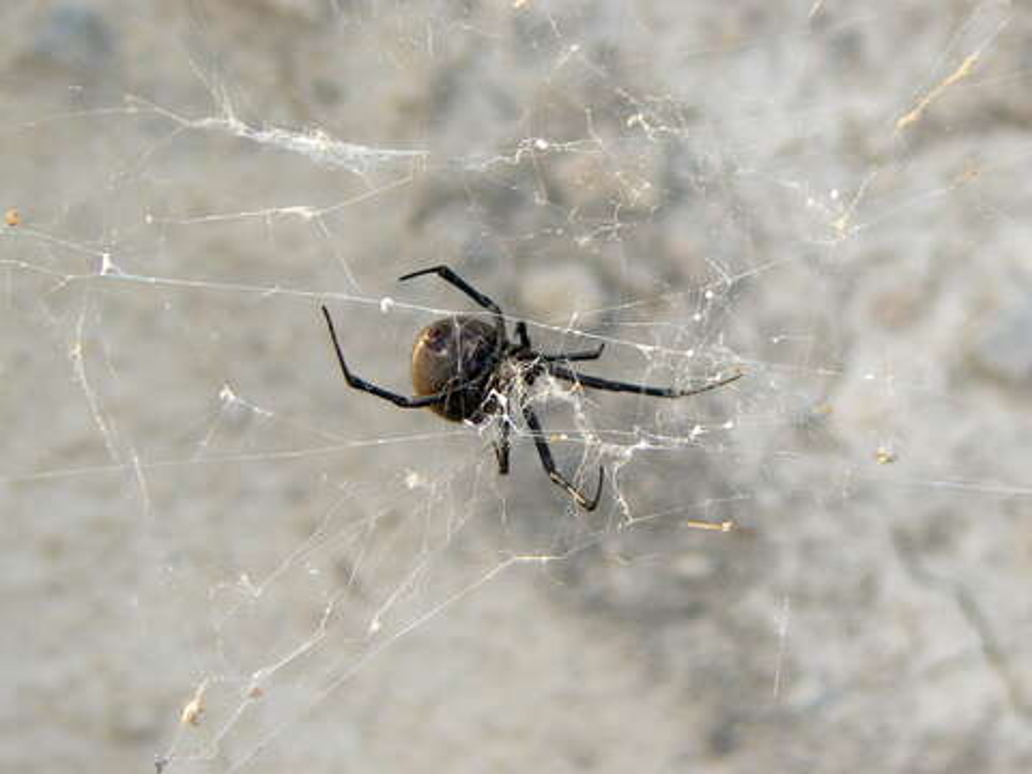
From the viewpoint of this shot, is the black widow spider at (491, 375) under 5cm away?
No.
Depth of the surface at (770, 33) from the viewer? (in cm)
About 12.3cm from the camera.
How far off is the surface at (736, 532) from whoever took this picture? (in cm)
Approximately 14.0cm.
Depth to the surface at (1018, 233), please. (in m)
That's 0.126m.
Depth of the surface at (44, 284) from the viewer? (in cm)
Its depth is about 13.4cm.
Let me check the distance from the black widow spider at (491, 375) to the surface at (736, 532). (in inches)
I'd say 1.4in.
